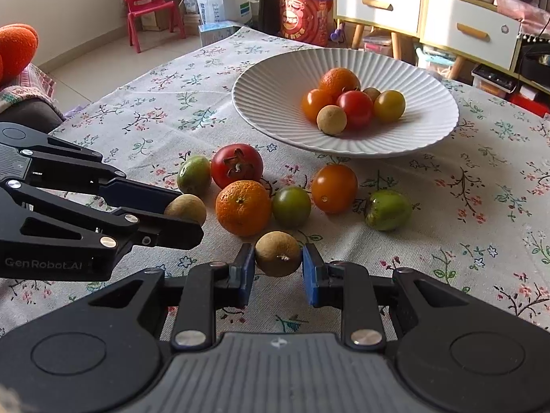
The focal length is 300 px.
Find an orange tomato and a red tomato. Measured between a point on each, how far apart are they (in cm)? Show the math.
Orange tomato: at (334, 186), depth ≈ 15.2 cm
Red tomato: at (234, 163), depth ≈ 15.8 cm
Offset across the image ≈ 5.4 cm
Depth offset = 15.8 - 15.2 = 0.6 cm
Distance = √(offset across the image² + depth offset²) = √(5.4² + 0.6²) = 5.4 cm
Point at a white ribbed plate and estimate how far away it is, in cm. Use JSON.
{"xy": [267, 94], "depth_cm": 21.7}
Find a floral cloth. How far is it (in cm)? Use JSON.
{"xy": [505, 197], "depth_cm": 15.5}
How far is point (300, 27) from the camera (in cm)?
99.0
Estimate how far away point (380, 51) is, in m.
0.887
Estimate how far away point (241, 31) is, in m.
0.409
